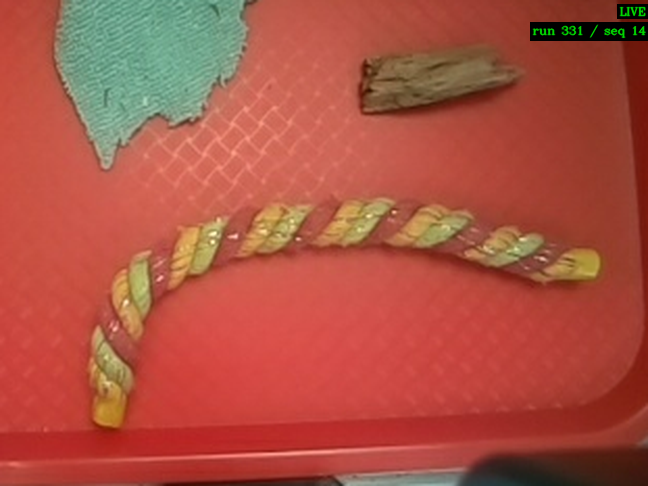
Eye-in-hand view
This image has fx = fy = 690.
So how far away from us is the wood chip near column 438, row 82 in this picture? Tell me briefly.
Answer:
Estimated at 28.5 cm.
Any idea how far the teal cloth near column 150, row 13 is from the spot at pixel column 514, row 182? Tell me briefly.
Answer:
Around 16.0 cm.
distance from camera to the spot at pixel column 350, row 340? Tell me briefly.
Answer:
Roughly 27.4 cm.
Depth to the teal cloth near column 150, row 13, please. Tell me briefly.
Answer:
26.7 cm.
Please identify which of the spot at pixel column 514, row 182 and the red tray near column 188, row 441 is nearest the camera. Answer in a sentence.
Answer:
The nearer one is the red tray near column 188, row 441.
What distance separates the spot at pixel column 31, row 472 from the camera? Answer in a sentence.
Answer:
I'd say 23.3 cm.
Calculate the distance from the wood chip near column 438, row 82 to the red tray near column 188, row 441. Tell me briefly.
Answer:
About 17.0 cm.
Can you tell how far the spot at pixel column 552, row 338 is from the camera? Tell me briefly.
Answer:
Around 29.2 cm.
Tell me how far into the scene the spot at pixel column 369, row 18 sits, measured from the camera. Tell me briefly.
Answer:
Depth: 29.0 cm.
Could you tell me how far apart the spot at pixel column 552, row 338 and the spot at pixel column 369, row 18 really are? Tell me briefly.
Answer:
Estimated: 14.9 cm.
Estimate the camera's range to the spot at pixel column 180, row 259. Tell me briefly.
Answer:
Looks like 25.4 cm.
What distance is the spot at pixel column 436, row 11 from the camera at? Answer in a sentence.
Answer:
The depth is 29.6 cm.
